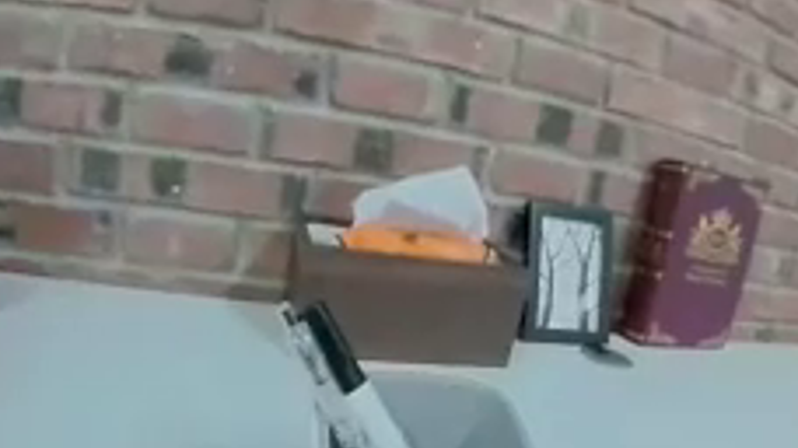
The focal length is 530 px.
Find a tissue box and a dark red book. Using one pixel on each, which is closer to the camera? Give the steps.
Tissue box: pixel (404, 309), depth ~ 43.5 cm
Dark red book: pixel (691, 253), depth ~ 58.4 cm
Comparison: 43.5 < 58.4
Closer to the camera: tissue box
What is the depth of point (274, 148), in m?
0.496
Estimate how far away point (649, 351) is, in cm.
59.0
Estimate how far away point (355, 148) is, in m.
0.515
